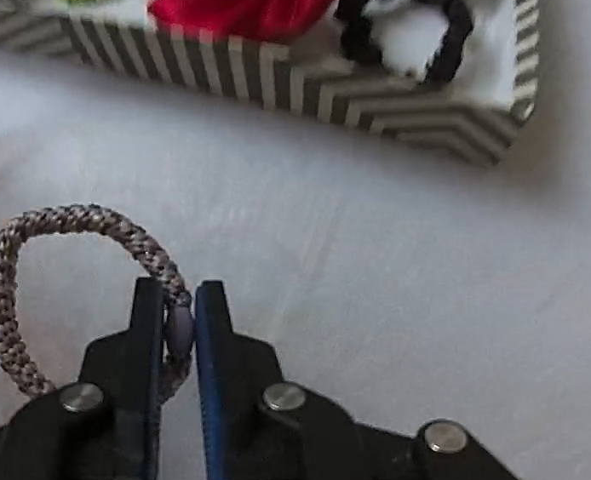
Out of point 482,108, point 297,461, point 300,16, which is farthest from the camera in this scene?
point 300,16

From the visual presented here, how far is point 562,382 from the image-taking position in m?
0.168

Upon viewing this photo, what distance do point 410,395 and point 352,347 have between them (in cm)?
2.6

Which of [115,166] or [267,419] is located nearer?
[267,419]

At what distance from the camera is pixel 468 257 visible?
183mm

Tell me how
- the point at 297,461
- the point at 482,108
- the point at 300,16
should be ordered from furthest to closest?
the point at 300,16 → the point at 482,108 → the point at 297,461

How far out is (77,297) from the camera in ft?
0.568

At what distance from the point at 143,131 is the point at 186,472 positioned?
0.129 meters

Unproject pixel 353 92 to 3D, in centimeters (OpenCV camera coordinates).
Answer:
(2.1, -5.0, 17.6)

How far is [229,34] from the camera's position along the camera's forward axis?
185 mm

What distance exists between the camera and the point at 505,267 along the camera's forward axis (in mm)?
182

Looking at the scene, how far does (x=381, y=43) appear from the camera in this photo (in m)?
0.212

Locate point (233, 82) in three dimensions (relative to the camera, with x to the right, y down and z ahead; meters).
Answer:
(-0.022, -0.059, 0.189)

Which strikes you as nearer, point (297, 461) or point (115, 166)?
point (297, 461)

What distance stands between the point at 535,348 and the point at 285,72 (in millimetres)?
133

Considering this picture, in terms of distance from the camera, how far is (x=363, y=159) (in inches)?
7.67

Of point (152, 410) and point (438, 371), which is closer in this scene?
point (152, 410)

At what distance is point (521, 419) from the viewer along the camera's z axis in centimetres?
16.4

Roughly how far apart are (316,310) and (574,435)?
0.110 meters

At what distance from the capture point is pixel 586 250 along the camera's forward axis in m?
0.185

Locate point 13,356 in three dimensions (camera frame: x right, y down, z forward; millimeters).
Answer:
(-73, 34, 123)

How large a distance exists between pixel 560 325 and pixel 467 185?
6.5 centimetres
